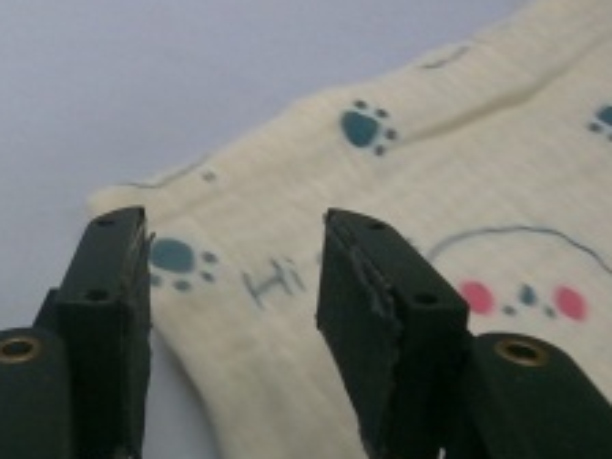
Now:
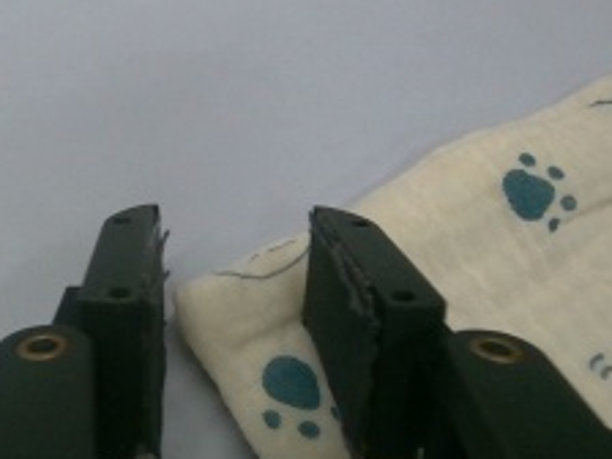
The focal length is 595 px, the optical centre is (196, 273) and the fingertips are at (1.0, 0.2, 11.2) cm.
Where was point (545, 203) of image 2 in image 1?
[372, 134]
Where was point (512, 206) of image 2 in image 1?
[347, 137]
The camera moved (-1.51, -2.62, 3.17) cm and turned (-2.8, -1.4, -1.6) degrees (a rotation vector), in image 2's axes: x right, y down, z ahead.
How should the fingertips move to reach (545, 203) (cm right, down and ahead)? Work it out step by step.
Same point in image 1: (372, 134)
Lens distortion: small
Without the rotation = (372, 134) rotated by (2.8, 1.4, 1.6) degrees = (395, 107)
Parallax in x = 395 - 545 = -150 px
Pixels from centre = 395 - 196 = 199 px
Depth = (focal length × move right - pixels from centre × move ahead) / parallax = (595 × (-1.51) - 199 × 3.17) / (-150) = (-898.45 - 630.83) / (-150) = -1529.28 / (-150) = 10.2 cm
Right of the camera = (x - centre x) × depth / focal length = (545 - 196) × 10.2 / 595 = 6.0 cm
Down from the camera = (y - centre y) × depth / focal length = (203 - 273) × 10.2 / 595 = -1.2 cm
Offset = (right, down, depth) - fingertips = (6.0, -1.2, 10.2) - (1.0, 0.2, 11.2) = (5.0, -1.4, -1.0) cm
Between the fingers? no
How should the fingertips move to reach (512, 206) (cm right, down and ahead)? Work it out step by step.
Same point in image 1: (347, 137)
Lens distortion: small
Without the rotation = (347, 137) rotated by (2.8, 1.4, 1.6) degrees = (369, 110)
Parallax in x = 369 - 512 = -143 px
Pixels from centre = 369 - 196 = 173 px
Depth = (focal length × move right - pixels from centre × move ahead) / parallax = (595 × (-1.51) - 173 × 3.17) / (-143) = (-898.45 - 548.41) / (-143) = -1446.86 / (-143) = 10.1 cm
Right of the camera = (x - centre x) × depth / focal length = (512 - 196) × 10.1 / 595 = 5.4 cm
Down from the camera = (y - centre y) × depth / focal length = (206 - 273) × 10.1 / 595 = -1.1 cm
Offset = (right, down, depth) - fingertips = (5.4, -1.1, 10.1) - (1.0, 0.2, 11.2) = (4.4, -1.3, -1.1) cm
Between the fingers? maybe
